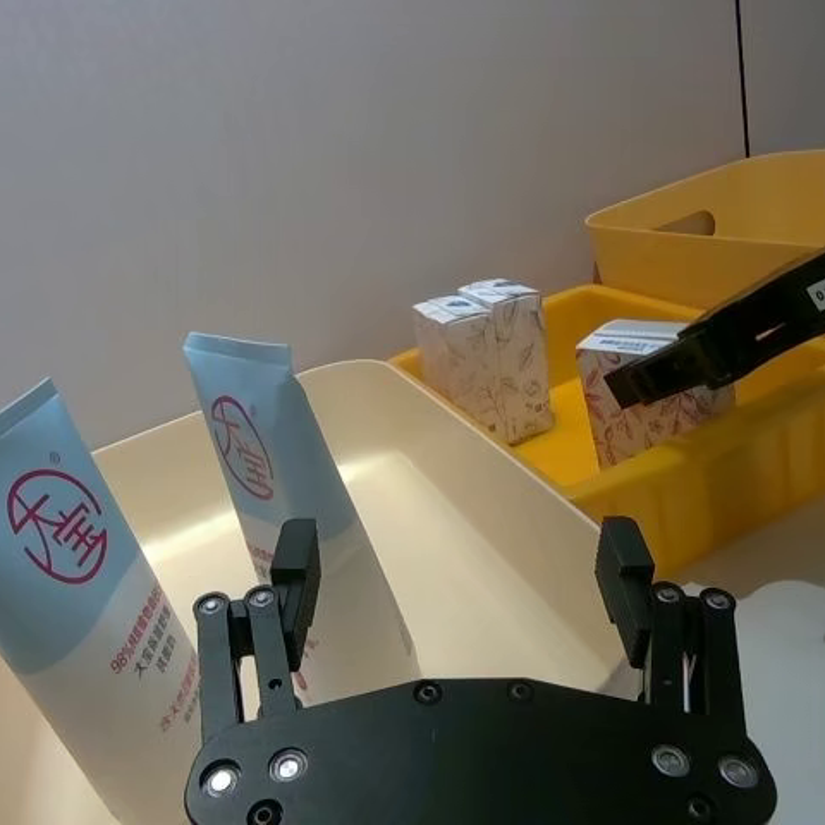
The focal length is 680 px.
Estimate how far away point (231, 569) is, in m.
0.423
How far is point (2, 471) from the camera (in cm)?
19.8
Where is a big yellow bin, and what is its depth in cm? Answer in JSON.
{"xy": [734, 473], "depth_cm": 31.2}
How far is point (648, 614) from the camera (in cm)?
15.0
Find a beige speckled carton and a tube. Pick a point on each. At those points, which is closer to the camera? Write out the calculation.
Beige speckled carton: at (513, 305), depth ≈ 42.7 cm
Tube: at (12, 511), depth ≈ 19.5 cm
Depths: 19.5 < 42.7
Closer: tube
